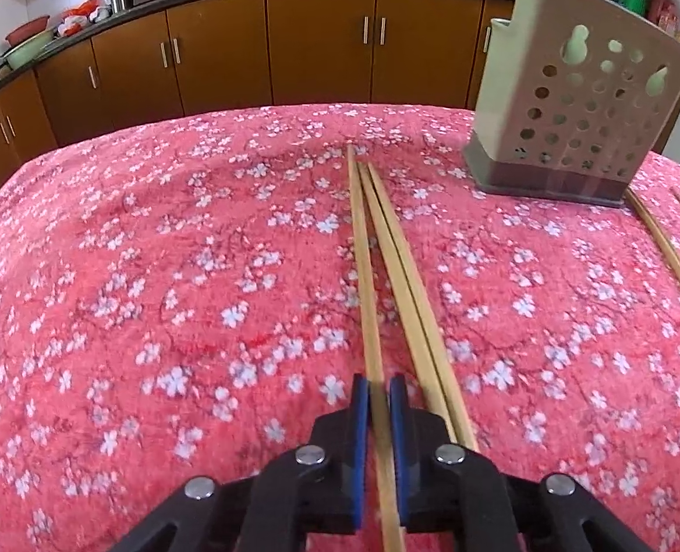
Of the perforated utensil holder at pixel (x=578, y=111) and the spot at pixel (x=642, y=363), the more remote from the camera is the perforated utensil holder at pixel (x=578, y=111).
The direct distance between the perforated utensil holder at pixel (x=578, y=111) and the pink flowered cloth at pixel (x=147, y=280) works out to 25.8 cm.
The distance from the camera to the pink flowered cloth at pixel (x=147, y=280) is 16.7 cm.
